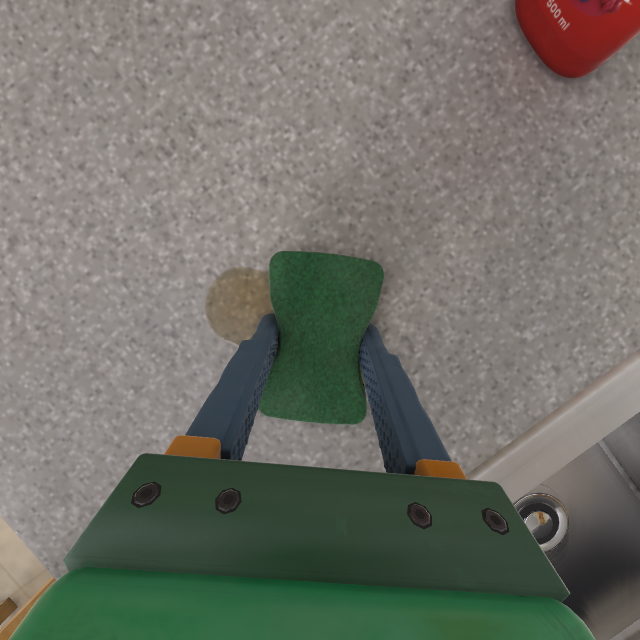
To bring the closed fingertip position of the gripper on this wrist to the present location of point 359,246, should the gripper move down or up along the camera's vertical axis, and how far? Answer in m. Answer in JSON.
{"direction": "up", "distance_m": 0.059}

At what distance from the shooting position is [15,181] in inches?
7.21

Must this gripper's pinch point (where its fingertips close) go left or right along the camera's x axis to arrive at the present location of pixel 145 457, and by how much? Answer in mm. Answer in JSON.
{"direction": "left", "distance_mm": 37}

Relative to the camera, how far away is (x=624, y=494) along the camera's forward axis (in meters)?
0.38

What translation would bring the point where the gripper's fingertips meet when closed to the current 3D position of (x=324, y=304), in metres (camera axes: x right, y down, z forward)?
(0.003, -0.015, -0.021)

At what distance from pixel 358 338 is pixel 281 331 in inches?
1.69

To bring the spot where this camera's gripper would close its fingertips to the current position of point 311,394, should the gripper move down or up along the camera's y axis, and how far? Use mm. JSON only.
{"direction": "down", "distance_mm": 36}

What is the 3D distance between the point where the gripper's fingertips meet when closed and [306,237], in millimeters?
69

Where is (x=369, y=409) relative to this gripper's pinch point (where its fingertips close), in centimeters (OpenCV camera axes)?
(3.7, 5.9, 2.6)

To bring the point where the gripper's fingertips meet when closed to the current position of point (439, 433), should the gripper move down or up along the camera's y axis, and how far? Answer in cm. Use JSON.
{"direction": "down", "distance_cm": 7.7}

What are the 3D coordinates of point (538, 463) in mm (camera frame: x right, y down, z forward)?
(161, 106, 195)

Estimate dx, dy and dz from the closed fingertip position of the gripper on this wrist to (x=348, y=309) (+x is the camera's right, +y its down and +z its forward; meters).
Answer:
(0.016, -0.013, -0.021)

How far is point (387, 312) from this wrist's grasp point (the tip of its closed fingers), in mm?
55

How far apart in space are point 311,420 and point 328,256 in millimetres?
93

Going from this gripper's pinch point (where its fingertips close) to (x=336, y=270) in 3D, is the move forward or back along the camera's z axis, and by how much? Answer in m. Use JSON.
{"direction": "back", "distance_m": 0.022}

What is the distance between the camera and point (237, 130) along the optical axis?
183 mm

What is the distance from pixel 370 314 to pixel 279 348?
5.4 cm

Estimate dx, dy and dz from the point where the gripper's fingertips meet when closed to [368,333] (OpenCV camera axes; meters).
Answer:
(0.028, 0.001, -0.016)

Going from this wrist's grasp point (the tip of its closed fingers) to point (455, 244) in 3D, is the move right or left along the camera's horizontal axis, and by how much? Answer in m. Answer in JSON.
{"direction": "right", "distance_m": 0.097}

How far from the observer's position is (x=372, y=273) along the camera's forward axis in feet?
0.48
